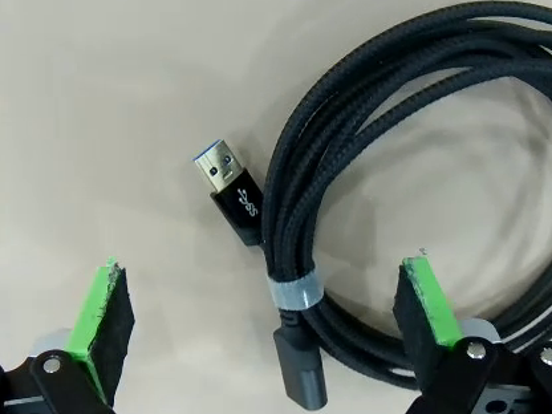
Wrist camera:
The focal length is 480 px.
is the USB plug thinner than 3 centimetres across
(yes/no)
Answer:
Yes
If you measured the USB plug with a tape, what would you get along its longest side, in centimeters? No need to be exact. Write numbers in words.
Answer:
Three centimetres
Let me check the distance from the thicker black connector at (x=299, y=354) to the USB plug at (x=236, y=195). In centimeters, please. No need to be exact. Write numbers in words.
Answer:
Six centimetres
